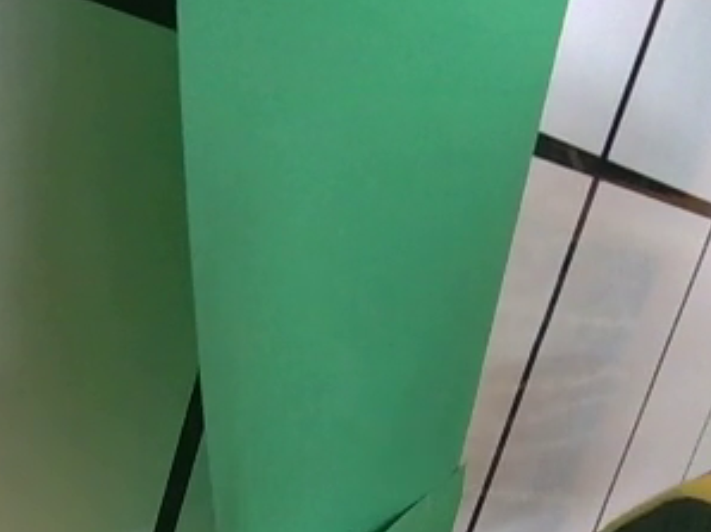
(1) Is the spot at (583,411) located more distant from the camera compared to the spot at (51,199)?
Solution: Yes
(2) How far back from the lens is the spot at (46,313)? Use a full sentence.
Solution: The estimated depth of the spot at (46,313) from the camera is 8.5cm.
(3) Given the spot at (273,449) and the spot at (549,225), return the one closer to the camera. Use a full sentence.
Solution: Of the spot at (273,449) and the spot at (549,225), the one in front from the camera's view is the spot at (273,449).
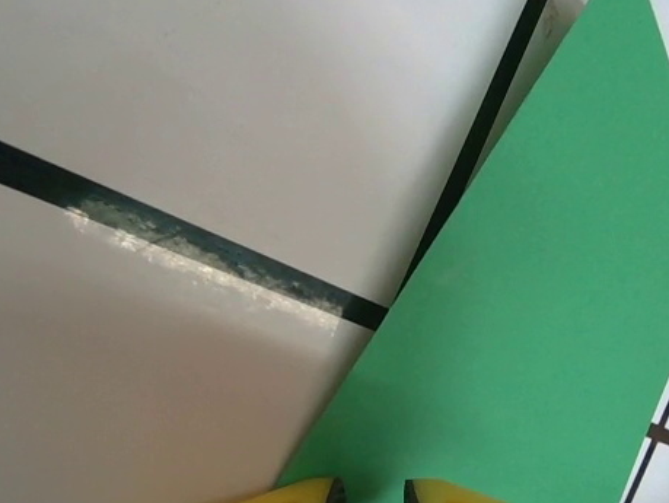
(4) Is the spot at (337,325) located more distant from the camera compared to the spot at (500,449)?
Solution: No
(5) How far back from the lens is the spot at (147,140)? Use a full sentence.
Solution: The estimated depth of the spot at (147,140) from the camera is 6.7cm.
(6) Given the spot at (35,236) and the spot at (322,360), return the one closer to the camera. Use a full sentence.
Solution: Of the spot at (35,236) and the spot at (322,360), the one in front from the camera's view is the spot at (35,236).
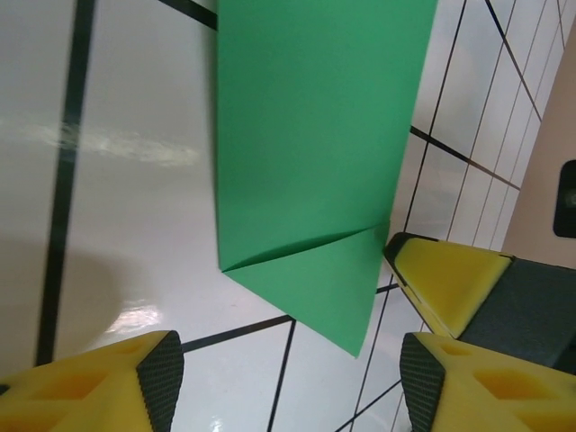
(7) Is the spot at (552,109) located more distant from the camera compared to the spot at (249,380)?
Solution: Yes
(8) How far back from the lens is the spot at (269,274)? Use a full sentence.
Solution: The estimated depth of the spot at (269,274) from the camera is 14.0cm.
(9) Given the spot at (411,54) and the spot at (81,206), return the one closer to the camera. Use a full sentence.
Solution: Of the spot at (411,54) and the spot at (81,206), the one in front from the camera's view is the spot at (81,206).
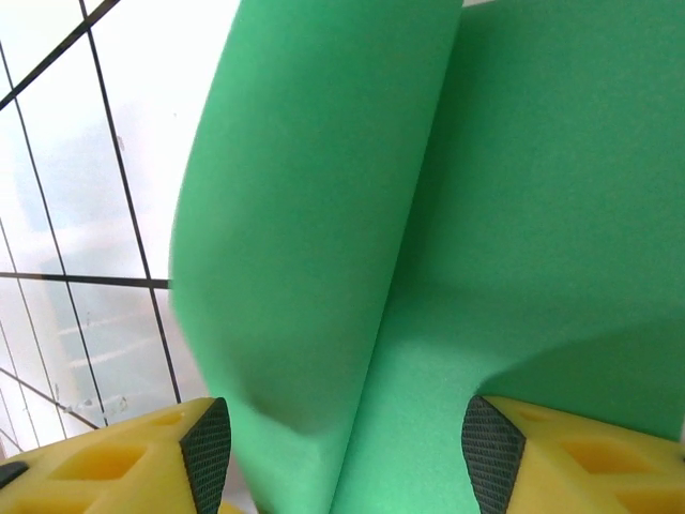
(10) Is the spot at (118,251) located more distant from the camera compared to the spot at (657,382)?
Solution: Yes
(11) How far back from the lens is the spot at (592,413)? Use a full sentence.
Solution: The estimated depth of the spot at (592,413) from the camera is 7.7cm.
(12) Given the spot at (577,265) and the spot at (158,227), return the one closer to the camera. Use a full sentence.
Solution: Of the spot at (577,265) and the spot at (158,227), the one in front from the camera's view is the spot at (577,265).
